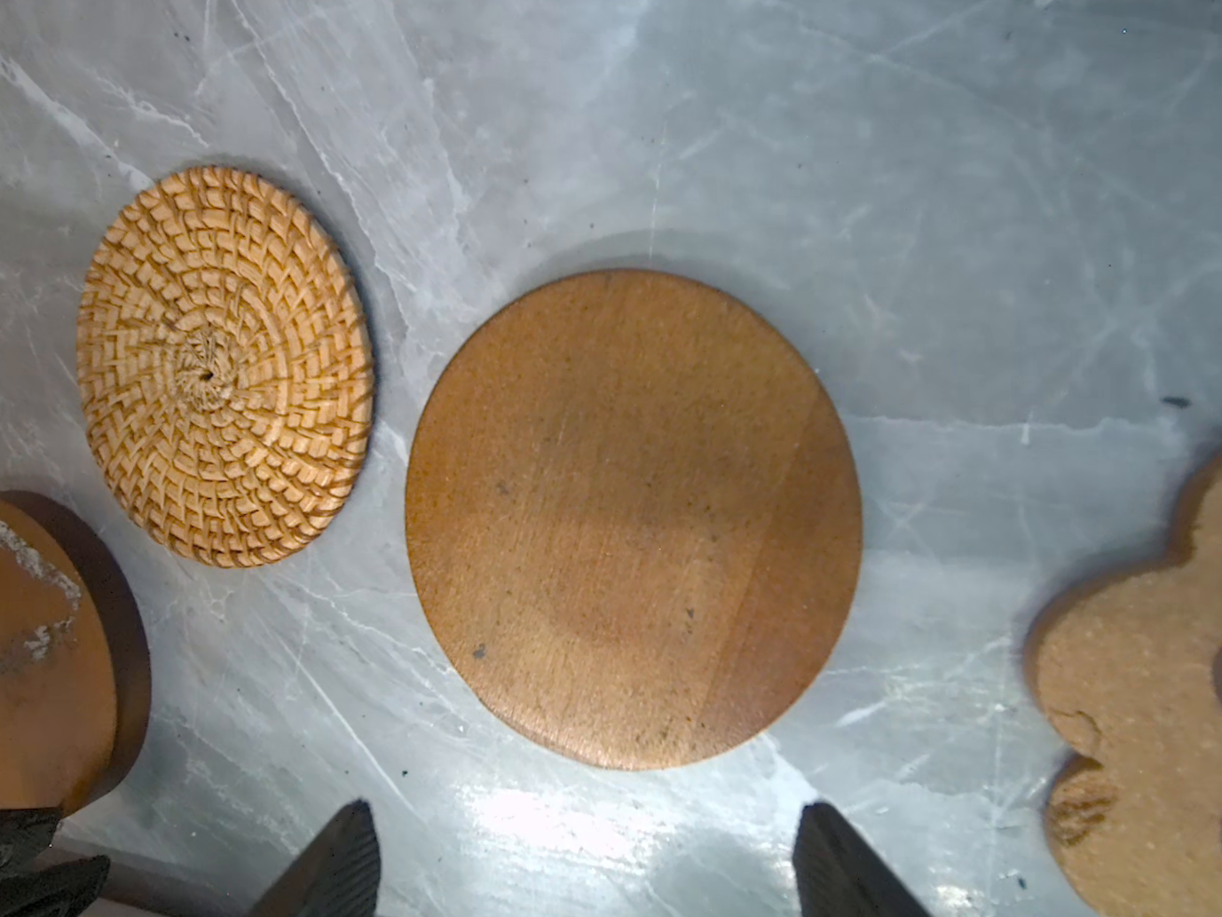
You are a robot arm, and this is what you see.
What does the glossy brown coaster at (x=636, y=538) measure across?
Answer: Something like 10.9 centimeters.
